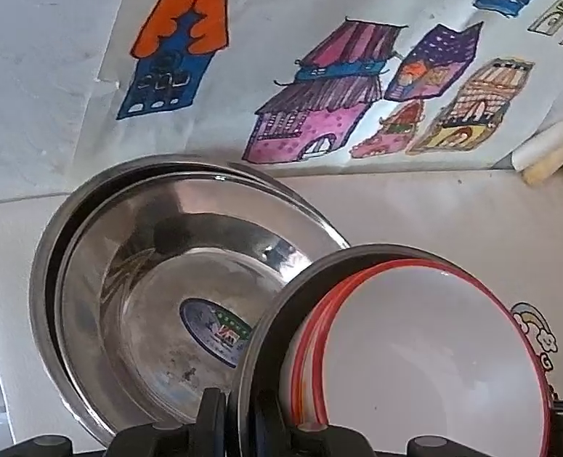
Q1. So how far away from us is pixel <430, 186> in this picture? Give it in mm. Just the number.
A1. 406

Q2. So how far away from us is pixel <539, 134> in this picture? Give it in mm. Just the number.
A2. 468

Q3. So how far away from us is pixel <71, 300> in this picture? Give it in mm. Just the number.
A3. 211

